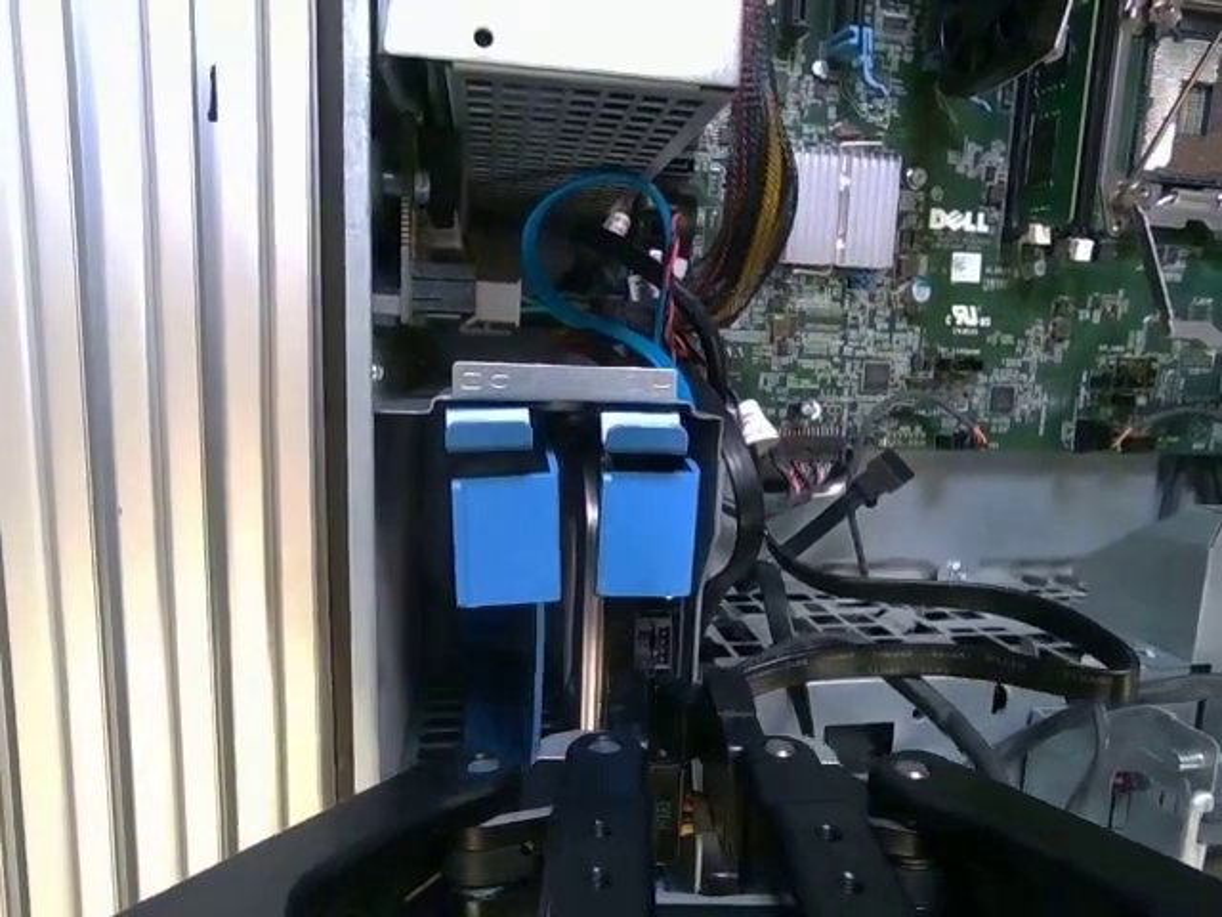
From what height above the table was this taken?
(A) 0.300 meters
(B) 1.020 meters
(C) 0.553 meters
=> A
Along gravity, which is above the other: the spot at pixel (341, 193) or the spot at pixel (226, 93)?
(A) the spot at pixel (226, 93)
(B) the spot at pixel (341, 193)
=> B
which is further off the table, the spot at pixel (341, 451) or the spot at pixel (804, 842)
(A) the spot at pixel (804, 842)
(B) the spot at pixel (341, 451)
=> A
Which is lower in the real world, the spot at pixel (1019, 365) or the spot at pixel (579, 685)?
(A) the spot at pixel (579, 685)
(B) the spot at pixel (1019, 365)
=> B
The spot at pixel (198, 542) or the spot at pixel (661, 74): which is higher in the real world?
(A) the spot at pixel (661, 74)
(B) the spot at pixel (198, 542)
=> A
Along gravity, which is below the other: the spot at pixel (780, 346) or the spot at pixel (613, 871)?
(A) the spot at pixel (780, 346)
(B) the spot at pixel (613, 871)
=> A
